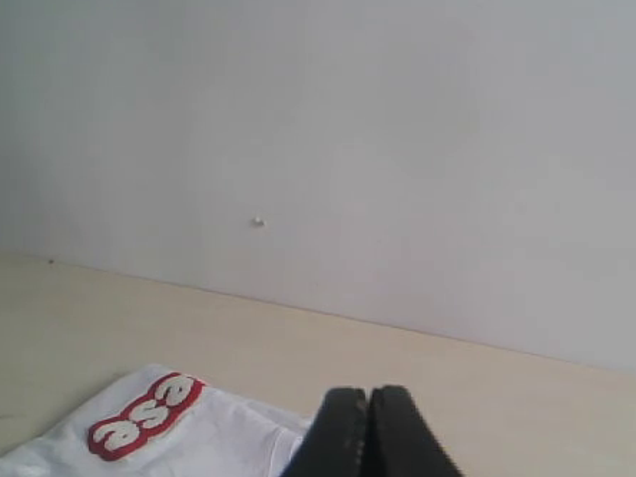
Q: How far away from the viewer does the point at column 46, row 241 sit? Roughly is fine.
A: 107cm.
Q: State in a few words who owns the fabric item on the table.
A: Can't tell from the photo.
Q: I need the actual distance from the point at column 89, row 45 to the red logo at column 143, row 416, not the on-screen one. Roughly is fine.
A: 45cm.
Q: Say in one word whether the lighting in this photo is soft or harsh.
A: Soft
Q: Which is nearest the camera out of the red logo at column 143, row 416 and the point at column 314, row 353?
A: The red logo at column 143, row 416.
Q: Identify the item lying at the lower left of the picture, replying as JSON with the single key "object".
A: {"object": "white cloth"}
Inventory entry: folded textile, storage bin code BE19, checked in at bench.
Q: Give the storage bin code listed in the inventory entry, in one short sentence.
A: The storage bin code is BE19.
